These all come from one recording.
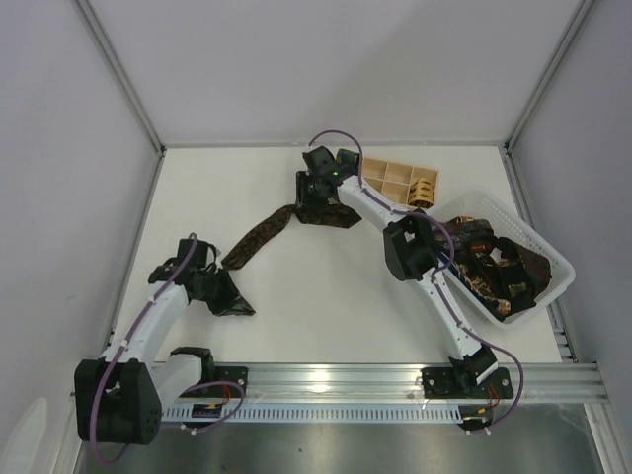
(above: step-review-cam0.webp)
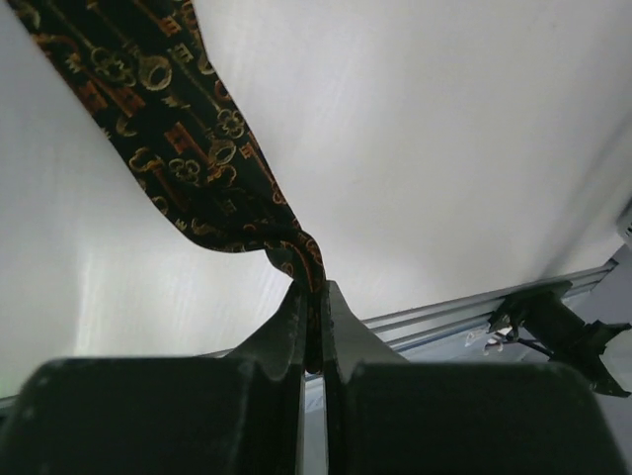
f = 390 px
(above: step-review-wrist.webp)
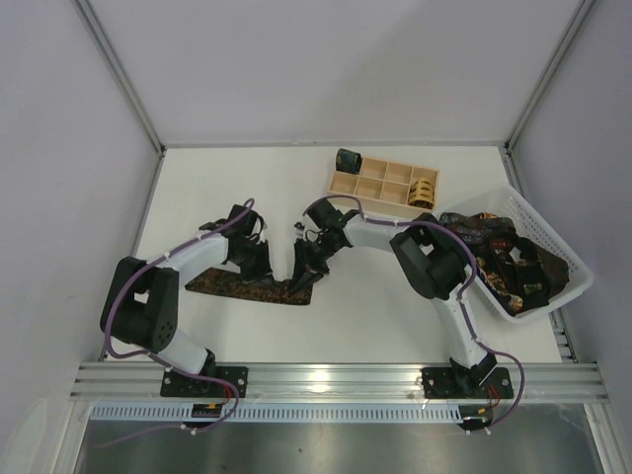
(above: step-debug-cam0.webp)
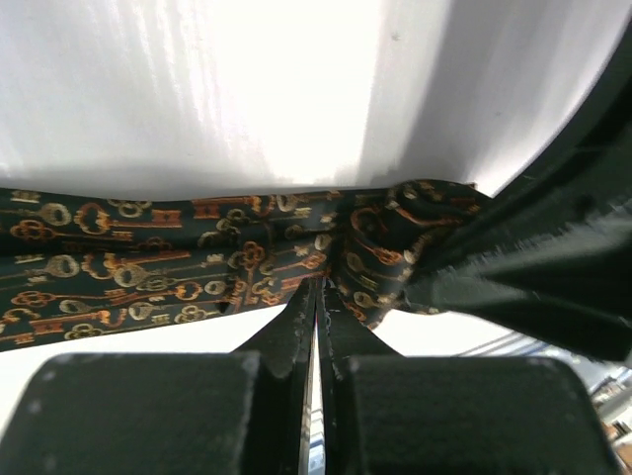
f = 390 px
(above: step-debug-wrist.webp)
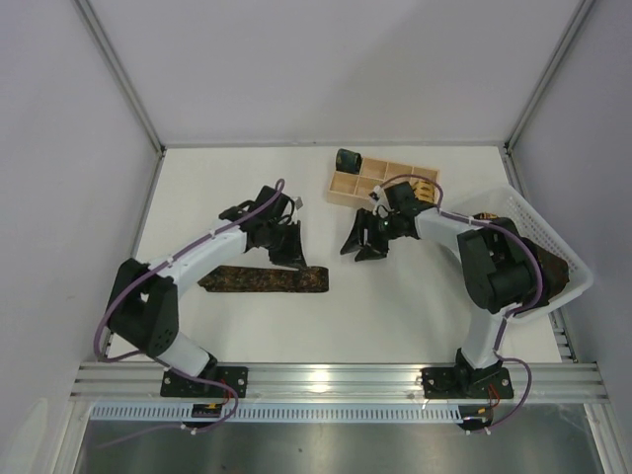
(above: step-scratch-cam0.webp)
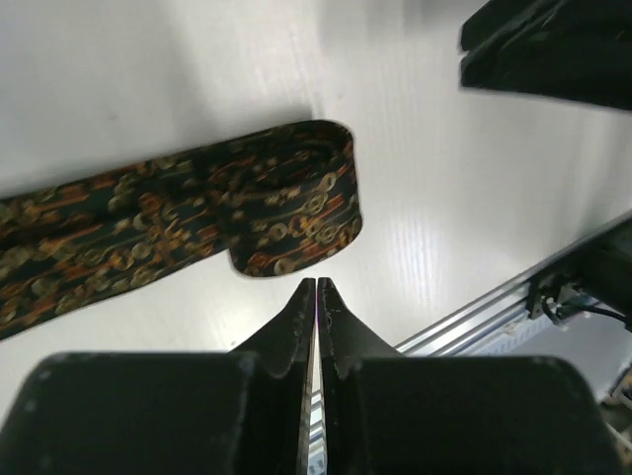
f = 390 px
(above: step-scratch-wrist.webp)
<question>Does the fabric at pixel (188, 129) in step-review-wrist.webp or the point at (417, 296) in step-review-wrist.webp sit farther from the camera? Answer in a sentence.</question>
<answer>The farther one is the point at (417, 296) in step-review-wrist.webp.</answer>
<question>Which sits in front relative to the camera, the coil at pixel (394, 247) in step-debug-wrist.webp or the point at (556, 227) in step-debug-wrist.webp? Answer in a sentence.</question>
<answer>The point at (556, 227) in step-debug-wrist.webp is in front.</answer>
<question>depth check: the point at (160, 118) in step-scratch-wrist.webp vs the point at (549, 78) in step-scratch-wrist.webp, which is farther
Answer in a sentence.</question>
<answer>The point at (160, 118) in step-scratch-wrist.webp is the farther one.</answer>
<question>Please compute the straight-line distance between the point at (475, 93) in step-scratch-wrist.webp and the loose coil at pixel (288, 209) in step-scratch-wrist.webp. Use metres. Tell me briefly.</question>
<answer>About 0.175 metres, straight-line.</answer>
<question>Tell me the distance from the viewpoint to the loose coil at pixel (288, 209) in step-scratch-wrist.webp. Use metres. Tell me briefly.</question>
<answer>About 0.170 metres.</answer>
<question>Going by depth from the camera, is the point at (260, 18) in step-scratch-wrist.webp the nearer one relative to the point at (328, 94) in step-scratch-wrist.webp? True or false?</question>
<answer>True</answer>
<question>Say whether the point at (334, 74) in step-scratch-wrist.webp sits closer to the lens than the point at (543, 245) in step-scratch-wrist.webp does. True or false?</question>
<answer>True</answer>
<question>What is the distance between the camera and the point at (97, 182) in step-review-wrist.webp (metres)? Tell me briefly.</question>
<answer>0.130 metres.</answer>
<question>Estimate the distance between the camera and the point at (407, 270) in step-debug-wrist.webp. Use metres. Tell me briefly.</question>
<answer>Depth: 0.149 metres.</answer>
